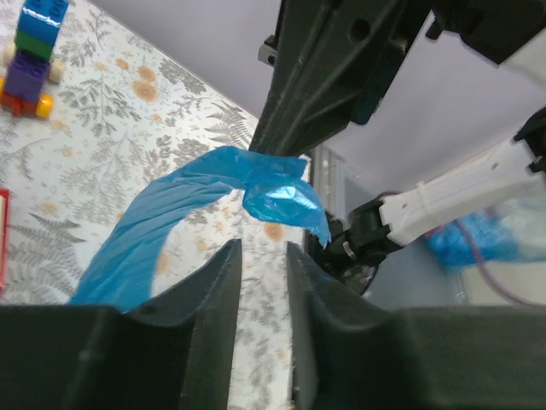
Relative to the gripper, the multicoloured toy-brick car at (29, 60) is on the left.
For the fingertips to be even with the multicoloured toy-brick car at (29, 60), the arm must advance 0.26 metres.
